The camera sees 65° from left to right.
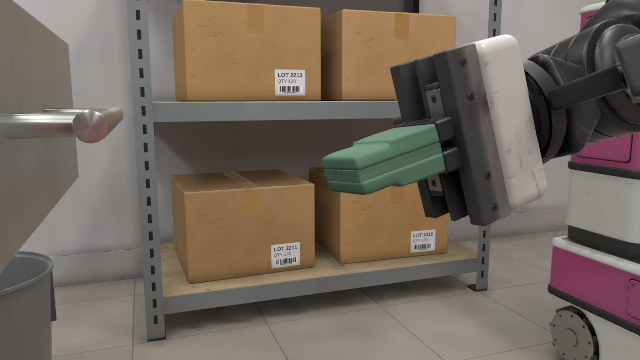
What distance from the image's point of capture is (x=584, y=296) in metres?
0.947

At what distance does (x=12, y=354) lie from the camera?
716 millimetres

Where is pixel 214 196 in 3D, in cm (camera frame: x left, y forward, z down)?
(24.5, 116.9, 3.8)

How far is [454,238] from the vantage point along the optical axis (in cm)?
187.3

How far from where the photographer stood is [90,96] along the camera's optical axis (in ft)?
4.616

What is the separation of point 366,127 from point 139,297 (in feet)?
2.897

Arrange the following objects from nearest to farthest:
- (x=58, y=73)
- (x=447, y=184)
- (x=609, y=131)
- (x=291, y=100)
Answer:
(x=447, y=184) < (x=609, y=131) < (x=58, y=73) < (x=291, y=100)

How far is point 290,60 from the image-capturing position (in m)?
1.187

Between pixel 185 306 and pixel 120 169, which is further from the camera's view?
pixel 120 169

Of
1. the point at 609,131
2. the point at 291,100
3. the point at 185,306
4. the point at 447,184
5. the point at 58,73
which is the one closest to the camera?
the point at 447,184

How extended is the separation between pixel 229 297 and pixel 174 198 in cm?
34.7

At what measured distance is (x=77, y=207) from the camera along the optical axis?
1.438 m

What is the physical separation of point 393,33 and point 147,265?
31.69 inches

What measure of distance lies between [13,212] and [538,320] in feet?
4.045

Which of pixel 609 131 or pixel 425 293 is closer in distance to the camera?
pixel 609 131

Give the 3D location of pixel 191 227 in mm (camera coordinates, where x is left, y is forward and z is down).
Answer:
(296, 1159, 110)

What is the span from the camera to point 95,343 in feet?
3.618

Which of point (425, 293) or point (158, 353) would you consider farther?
point (425, 293)

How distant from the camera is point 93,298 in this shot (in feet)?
4.445

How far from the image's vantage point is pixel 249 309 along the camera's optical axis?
128.0cm

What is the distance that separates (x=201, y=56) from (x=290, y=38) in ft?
0.697

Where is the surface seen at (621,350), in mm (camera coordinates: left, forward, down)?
(-527, 878, 298)

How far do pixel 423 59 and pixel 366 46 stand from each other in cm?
100.7
